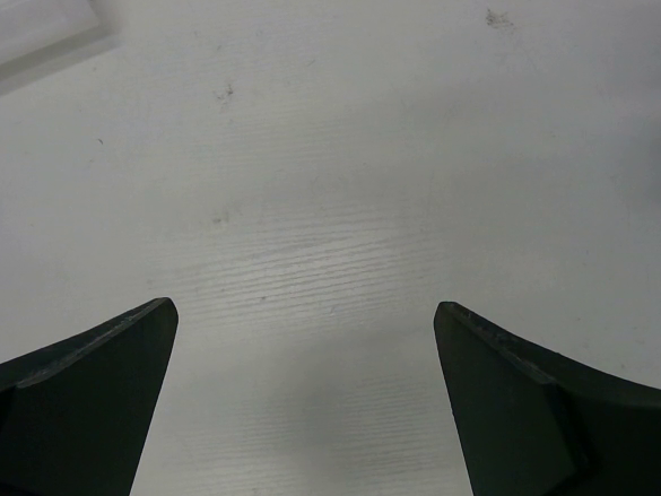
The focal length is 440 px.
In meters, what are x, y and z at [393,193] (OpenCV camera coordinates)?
(0.042, -0.036, 0.294)

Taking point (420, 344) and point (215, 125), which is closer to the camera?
point (420, 344)

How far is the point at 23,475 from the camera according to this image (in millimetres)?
73

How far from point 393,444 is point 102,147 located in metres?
0.276

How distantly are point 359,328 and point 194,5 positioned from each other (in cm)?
25.6

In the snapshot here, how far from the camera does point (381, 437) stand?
10.67 inches

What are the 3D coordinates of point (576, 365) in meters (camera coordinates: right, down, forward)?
(0.049, 0.023, 0.088)

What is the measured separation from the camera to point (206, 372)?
27.8 centimetres

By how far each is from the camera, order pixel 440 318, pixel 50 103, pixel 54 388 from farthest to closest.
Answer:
pixel 50 103, pixel 440 318, pixel 54 388

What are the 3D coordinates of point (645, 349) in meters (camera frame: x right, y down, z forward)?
(0.198, 0.064, 0.277)

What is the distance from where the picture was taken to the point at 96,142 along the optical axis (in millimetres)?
302

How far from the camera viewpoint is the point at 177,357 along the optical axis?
0.280 m

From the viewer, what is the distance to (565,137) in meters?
0.299

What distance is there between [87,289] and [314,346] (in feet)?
0.509

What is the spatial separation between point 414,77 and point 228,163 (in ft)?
0.458

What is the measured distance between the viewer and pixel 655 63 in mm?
305

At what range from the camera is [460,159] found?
0.297 meters

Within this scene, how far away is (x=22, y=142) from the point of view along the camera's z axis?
30.2cm

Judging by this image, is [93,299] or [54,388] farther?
[93,299]

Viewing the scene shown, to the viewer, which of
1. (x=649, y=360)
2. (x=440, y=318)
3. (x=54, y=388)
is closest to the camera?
(x=54, y=388)

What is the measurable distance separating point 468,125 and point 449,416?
7.47 inches

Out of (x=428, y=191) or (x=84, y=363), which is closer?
(x=84, y=363)

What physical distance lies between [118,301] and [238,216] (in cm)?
9.7
